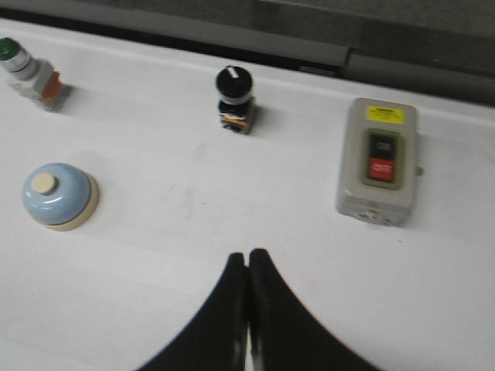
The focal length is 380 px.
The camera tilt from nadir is 22 degrees.
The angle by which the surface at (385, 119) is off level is 2 degrees.
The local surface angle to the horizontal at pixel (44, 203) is 27 degrees.
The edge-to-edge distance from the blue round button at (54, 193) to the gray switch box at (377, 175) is 0.224 m.
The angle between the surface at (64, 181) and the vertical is 65 degrees.
